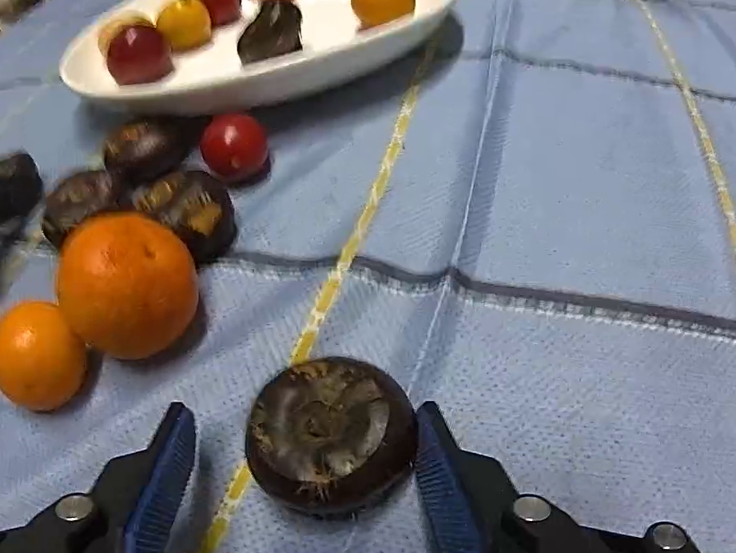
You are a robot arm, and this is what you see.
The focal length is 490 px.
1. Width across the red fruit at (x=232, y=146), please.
1.1 inches.
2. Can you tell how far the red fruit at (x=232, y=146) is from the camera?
7.5 inches.
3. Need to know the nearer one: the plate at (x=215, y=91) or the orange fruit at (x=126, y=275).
The orange fruit.
